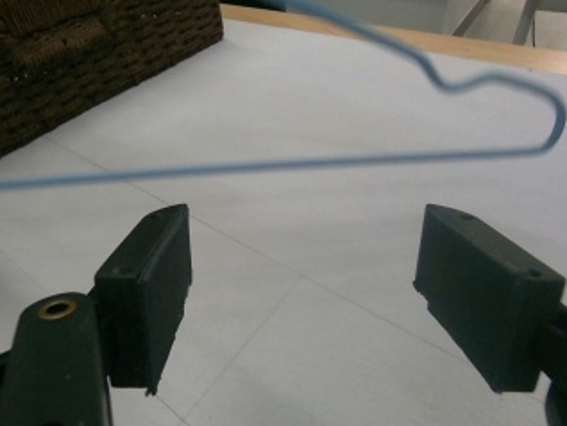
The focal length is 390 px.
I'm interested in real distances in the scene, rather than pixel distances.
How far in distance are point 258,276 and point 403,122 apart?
0.181 metres

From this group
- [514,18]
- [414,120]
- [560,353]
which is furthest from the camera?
[514,18]

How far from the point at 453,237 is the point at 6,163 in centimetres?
36.0

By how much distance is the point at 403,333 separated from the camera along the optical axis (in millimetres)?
187

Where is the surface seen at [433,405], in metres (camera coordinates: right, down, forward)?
(0.062, 0.080, 0.164)

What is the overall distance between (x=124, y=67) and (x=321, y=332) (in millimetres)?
333

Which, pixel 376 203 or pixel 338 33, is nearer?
pixel 376 203

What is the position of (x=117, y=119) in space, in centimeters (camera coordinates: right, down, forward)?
(-15.5, -8.8, 35.6)

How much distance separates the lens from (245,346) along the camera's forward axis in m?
0.189

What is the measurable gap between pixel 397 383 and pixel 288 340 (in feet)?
0.171

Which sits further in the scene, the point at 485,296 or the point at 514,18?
the point at 514,18

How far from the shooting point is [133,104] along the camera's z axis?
0.373 meters

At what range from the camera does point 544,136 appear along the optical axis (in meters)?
0.285

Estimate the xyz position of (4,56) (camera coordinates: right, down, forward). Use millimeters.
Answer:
(-220, -124, 296)

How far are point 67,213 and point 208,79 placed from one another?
7.96 inches

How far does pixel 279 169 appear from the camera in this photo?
0.282 m

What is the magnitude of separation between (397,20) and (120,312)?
6.190 feet

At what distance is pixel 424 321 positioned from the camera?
0.627 feet

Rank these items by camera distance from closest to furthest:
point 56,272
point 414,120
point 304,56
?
1. point 56,272
2. point 414,120
3. point 304,56

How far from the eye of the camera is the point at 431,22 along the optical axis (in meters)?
1.621

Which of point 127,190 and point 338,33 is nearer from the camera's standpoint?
point 127,190

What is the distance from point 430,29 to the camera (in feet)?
5.387

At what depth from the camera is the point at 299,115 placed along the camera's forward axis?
0.334 m
